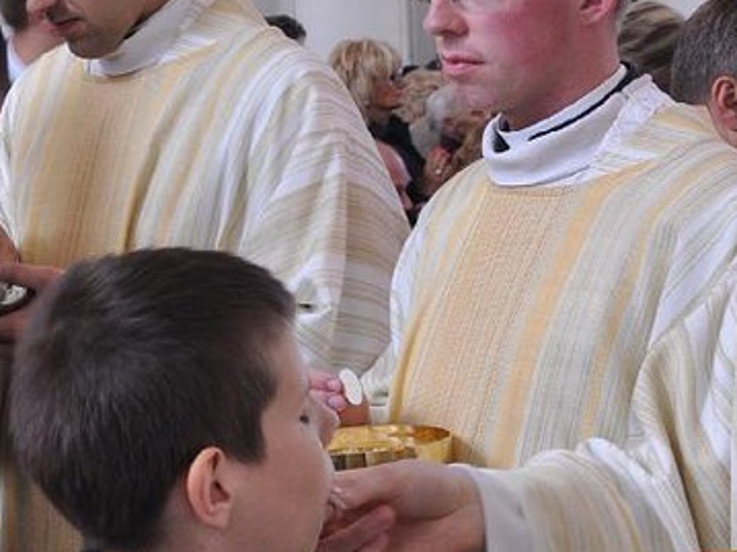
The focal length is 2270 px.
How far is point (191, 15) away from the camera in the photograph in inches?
168

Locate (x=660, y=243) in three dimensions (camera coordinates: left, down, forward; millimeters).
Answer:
(-419, -47, 3295)

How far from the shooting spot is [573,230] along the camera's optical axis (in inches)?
133

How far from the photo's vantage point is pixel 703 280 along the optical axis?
3247 mm

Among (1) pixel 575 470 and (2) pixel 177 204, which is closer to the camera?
(1) pixel 575 470

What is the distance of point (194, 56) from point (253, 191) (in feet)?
0.99

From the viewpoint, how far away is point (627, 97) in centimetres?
348

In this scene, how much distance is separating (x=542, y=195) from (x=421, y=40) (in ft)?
56.0

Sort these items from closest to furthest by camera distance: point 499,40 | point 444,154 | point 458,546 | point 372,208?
point 458,546, point 499,40, point 372,208, point 444,154

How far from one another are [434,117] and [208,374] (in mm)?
8005

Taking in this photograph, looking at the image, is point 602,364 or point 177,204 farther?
point 177,204

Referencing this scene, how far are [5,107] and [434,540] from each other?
2.06 meters

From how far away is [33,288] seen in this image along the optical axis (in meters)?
3.79

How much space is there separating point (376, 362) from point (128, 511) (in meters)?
1.42

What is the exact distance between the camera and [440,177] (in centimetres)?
969

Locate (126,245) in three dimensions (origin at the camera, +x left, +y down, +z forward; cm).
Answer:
(45, -6, 418)

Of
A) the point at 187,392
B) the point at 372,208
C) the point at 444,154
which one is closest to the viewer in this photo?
the point at 187,392

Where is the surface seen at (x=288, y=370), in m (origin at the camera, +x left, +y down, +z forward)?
(0.09, 0.10, 2.47)

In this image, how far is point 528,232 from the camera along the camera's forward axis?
11.3 feet

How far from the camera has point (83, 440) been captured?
2402mm

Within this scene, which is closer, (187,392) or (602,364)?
(187,392)

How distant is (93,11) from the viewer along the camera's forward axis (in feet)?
13.4

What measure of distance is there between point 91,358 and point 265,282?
0.22 m
